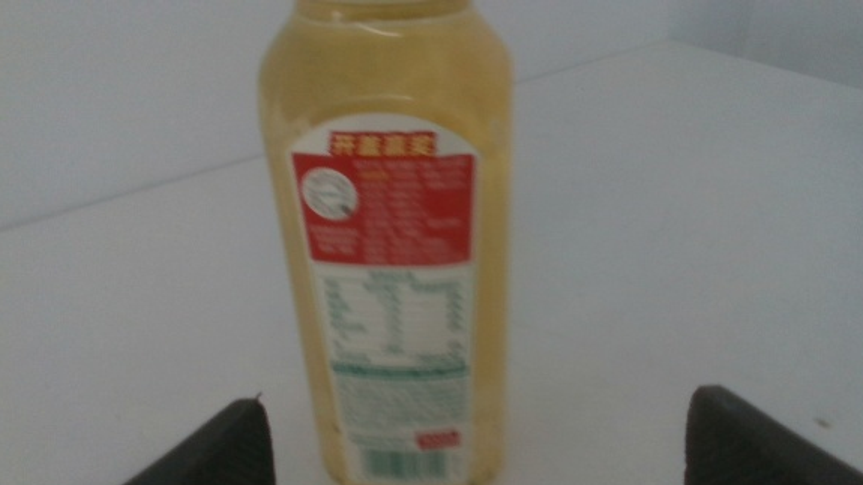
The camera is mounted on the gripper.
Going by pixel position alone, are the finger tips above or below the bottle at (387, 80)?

below

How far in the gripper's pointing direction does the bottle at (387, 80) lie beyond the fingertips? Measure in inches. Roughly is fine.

approx. 2 inches

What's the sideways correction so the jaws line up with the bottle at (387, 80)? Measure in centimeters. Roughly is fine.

left by 2 centimeters

